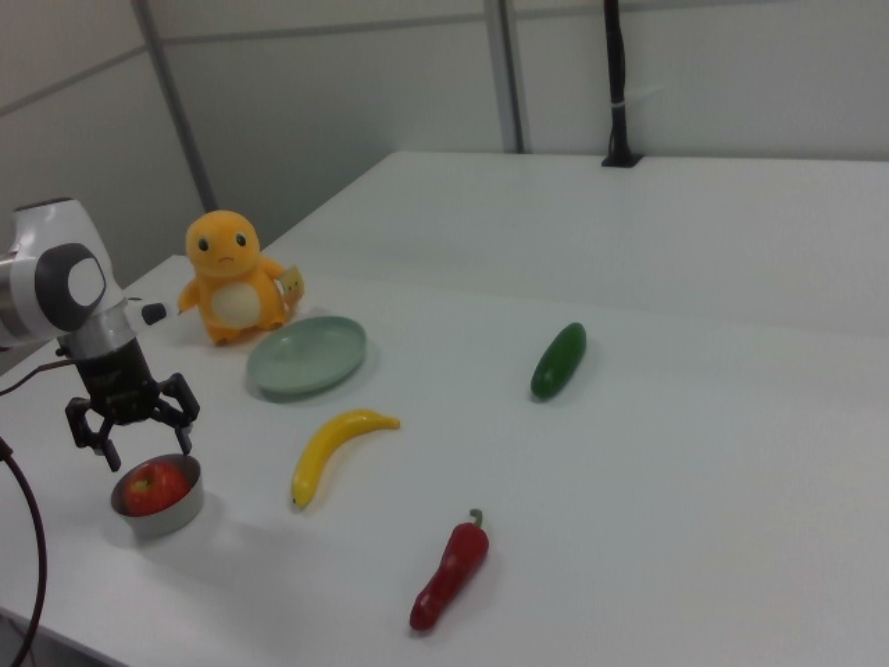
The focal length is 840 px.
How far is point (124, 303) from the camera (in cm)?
99.5
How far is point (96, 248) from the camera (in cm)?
95.6
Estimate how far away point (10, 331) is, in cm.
86.3
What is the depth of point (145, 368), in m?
1.030
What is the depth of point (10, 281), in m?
0.847
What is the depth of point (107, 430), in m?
1.043
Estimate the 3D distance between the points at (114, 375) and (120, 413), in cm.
6.8
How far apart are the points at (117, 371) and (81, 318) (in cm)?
12.1
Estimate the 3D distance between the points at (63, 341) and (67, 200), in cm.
16.2
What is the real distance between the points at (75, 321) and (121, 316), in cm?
10.3
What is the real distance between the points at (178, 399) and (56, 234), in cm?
24.9
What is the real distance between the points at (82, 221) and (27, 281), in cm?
12.2
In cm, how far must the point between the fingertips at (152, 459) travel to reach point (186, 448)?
5.2
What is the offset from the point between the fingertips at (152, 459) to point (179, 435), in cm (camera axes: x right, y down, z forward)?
4.3, -3.3, -2.2
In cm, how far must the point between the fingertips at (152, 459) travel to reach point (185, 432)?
6.3
